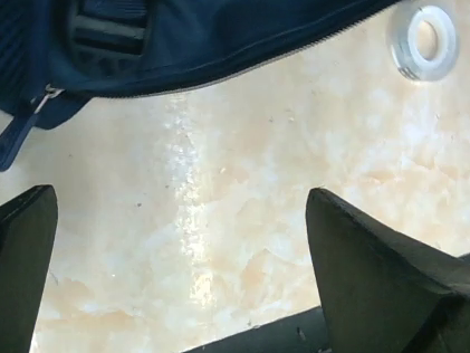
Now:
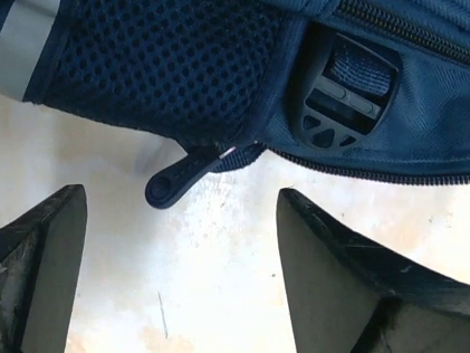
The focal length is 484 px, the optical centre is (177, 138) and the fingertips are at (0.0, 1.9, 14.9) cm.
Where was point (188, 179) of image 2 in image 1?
[15, 139]
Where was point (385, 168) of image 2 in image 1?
[179, 79]
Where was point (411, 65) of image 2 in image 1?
out of view
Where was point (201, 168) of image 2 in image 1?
[22, 126]
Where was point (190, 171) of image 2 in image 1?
[16, 131]
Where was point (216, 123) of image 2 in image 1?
out of view
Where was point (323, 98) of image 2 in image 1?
[88, 34]
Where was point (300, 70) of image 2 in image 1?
[62, 16]
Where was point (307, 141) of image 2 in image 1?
[96, 74]
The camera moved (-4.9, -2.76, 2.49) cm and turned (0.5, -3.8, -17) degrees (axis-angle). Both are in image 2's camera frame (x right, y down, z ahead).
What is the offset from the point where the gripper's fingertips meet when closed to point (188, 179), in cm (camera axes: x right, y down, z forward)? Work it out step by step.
Same point in image 1: (15, 139)
Lens distortion: small
Without the rotation = (15, 139) rotated by (-0.5, 3.8, 17) degrees = (56, 101)
Disparity in x = 56 − 188 = -132 px
Pixels from centre = 56 − 177 = -121 px
Depth = (focal length × move right − pixels from centre × move ahead) ÷ disparity = (484 × (-4.9) − (-121) × 2.49) ÷ (-132) = (-2371.6 − (-301.29)) ÷ (-132) = -2070.31 ÷ (-132) = 15.7 cm
Right of the camera = (x − centre x) × depth ÷ focal length = (188 − 177) × 15.7 ÷ 484 = 0.4 cm
Down from the camera = (y − centre y) × depth ÷ focal length = (179 − 138) × 15.7 ÷ 484 = 1.3 cm
Offset = (right, down, depth) − fingertips = (0.4, 1.3, 15.7) − (0.0, 1.9, 14.9) = (0.4, -0.6, 0.8) cm
Between the fingers? maybe
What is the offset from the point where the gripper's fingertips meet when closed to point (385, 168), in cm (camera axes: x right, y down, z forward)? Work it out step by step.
Same point in image 1: (179, 79)
Lens distortion: small
Without the rotation = (179, 79) rotated by (-0.5, 3.8, 17) degrees = (227, 91)
Disparity in x = 227 − 385 = -158 px
Pixels from centre = 227 − 177 = 50 px
Depth = (focal length × move right − pixels from centre × move ahead) ÷ disparity = (484 × (-4.9) − 50 × 2.49) ÷ (-158) = (-2371.6 − 124.5) ÷ (-158) = -2496.1 ÷ (-158) = 15.8 cm
Right of the camera = (x − centre x) × depth ÷ focal length = (385 − 177) × 15.8 ÷ 484 = 6.8 cm
Down from the camera = (y − centre y) × depth ÷ focal length = (168 − 138) × 15.8 ÷ 484 = 1.0 cm
Offset = (right, down, depth) − fingertips = (6.8, 1.0, 15.8) − (0.0, 1.9, 14.9) = (6.8, -0.9, 0.9) cm
Between the fingers? no
